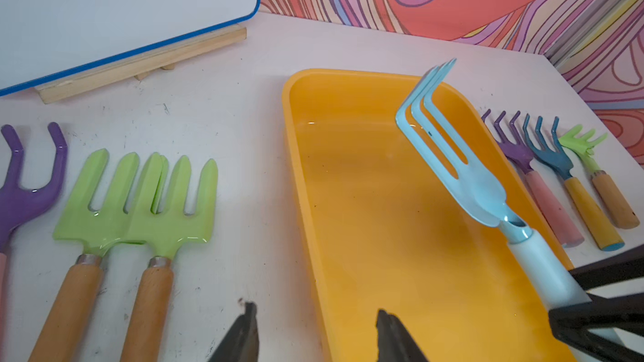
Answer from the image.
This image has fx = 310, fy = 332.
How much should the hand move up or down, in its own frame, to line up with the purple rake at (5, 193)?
The gripper's vertical error to the purple rake at (5, 193), expressed in its own frame, is 4.8 cm down.
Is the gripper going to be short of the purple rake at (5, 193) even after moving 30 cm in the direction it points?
Nope.
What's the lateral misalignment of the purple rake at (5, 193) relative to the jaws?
25.2 cm left to line up with the purple rake at (5, 193).
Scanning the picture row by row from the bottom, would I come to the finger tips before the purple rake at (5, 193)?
Yep.
